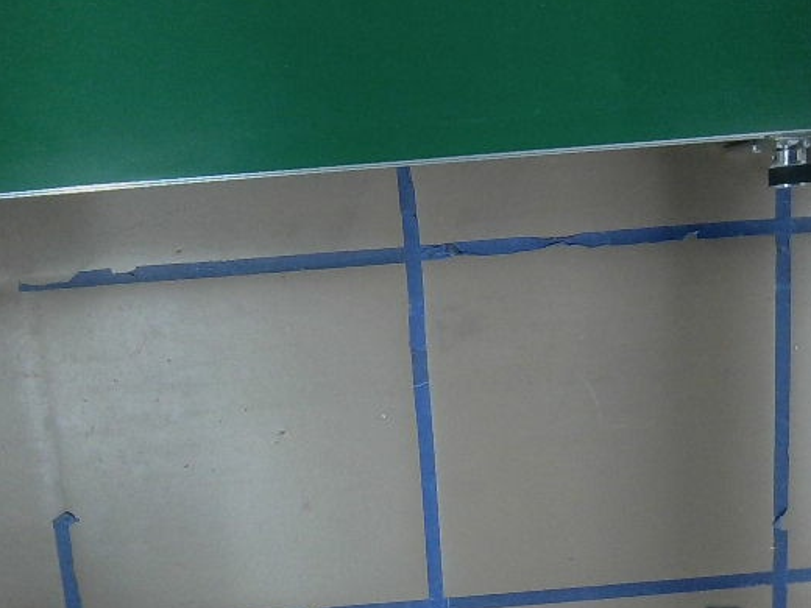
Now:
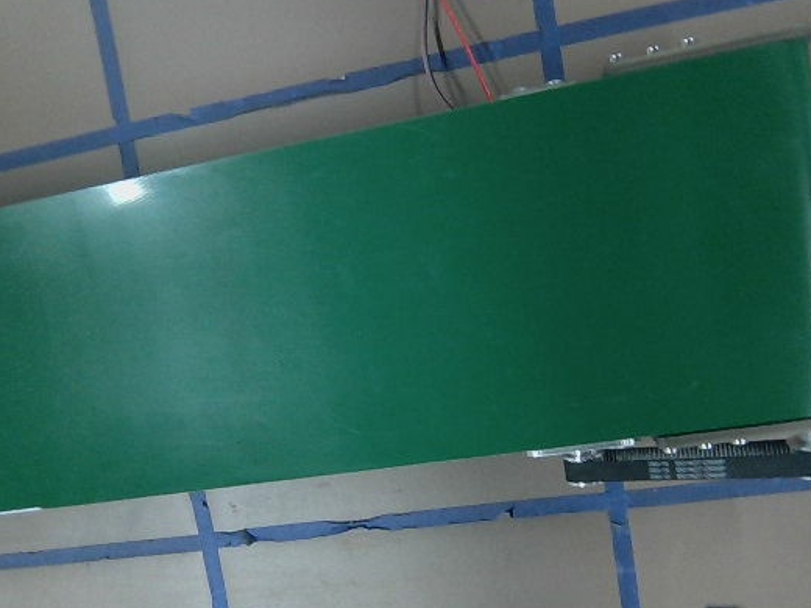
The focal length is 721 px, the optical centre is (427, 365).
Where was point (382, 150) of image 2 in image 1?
out of view
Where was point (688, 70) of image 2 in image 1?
out of view
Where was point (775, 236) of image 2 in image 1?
out of view
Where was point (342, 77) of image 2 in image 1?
out of view
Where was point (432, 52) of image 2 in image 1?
out of view
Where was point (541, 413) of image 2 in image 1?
[798, 100]
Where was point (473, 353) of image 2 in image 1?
[750, 43]
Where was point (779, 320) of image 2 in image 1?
out of view
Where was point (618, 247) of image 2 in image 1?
out of view
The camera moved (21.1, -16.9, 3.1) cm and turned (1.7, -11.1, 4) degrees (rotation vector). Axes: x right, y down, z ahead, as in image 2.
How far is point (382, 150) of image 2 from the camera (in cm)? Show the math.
Same point in image 1: out of view, so can't triangulate
Estimated depth ≈ 31.2 cm
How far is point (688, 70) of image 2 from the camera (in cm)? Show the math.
Same point in image 1: out of view, so can't triangulate
Estimated depth ≈ 28.9 cm
